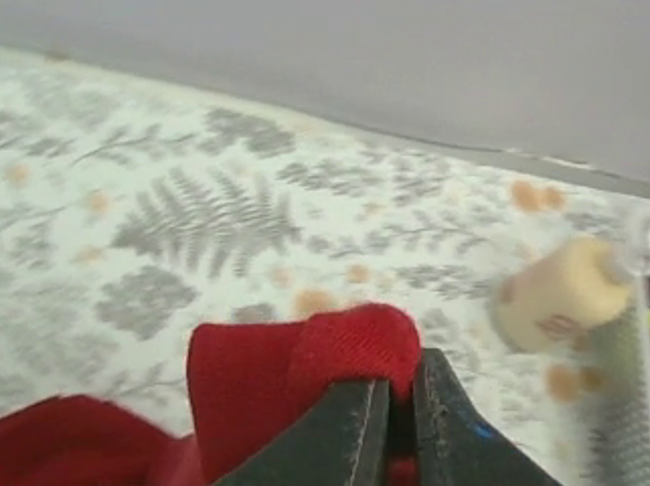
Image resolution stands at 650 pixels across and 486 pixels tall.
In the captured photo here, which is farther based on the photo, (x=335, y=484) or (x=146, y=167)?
(x=146, y=167)

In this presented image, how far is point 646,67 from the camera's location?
0.74 m

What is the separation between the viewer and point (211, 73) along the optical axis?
2.326 feet

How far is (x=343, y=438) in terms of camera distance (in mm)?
98

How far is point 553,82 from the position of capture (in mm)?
756

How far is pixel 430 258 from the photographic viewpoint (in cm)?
74.4

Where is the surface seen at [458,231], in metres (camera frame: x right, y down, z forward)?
(0.132, -0.011, 0.772)

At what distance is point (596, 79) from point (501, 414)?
0.34 metres

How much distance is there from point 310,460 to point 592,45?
0.69 metres

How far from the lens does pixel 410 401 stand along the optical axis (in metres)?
0.12

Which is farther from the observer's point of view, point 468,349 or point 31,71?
point 468,349

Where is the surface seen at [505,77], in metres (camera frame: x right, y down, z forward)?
(0.171, -0.156, 0.744)

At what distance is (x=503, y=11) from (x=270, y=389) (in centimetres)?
57.6

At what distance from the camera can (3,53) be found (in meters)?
0.64

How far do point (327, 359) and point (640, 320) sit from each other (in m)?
0.63

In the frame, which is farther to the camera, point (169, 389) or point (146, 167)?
point (146, 167)

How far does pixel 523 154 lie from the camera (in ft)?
2.83
